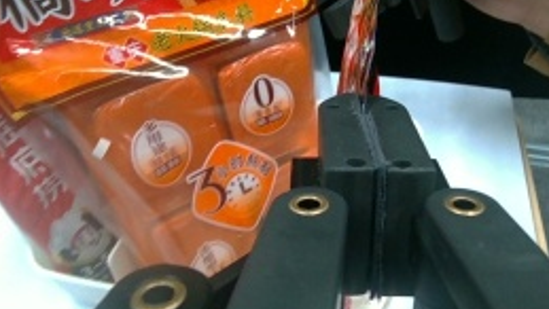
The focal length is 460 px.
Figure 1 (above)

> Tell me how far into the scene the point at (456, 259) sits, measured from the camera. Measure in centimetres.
6.4 centimetres.
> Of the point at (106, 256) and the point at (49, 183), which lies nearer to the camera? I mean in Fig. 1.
The point at (49, 183).
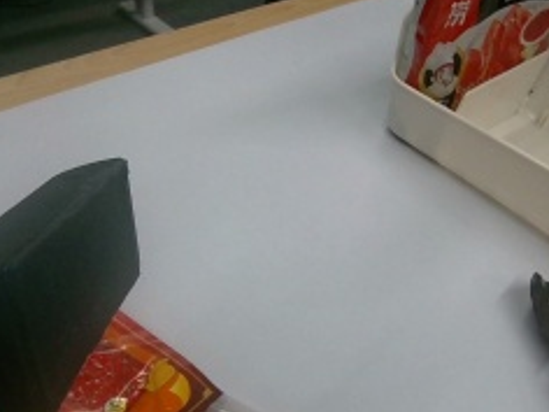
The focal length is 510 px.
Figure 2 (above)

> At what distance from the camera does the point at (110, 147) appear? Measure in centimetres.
35.7 centimetres.
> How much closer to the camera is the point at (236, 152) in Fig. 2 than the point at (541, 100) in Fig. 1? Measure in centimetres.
109.0 centimetres.
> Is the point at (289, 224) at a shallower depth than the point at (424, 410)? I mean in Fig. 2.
Nope.
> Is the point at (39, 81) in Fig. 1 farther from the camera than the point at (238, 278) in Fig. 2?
Nope.
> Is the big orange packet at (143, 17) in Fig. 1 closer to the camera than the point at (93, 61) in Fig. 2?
Yep.
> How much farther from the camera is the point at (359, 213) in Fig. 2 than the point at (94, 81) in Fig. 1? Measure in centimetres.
10.0 centimetres.
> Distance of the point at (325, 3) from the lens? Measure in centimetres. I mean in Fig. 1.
36.7 centimetres.
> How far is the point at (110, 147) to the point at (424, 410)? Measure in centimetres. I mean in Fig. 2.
26.0 centimetres.
